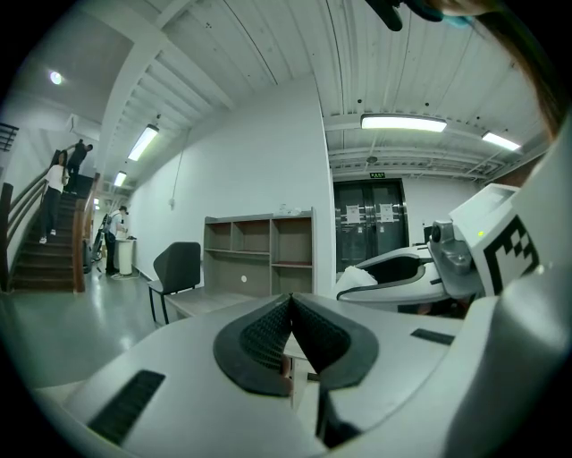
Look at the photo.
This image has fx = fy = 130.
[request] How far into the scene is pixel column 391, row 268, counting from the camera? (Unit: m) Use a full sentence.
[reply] Seen from the camera, pixel column 391, row 268 lies at a depth of 0.14 metres.
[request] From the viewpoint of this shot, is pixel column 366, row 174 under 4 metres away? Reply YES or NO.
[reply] YES
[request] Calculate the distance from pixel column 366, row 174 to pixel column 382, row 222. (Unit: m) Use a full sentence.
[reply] The direct distance between pixel column 366, row 174 and pixel column 382, row 222 works out to 1.23 metres.
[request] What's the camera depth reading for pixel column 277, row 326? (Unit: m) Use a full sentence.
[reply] The depth of pixel column 277, row 326 is 0.08 metres.
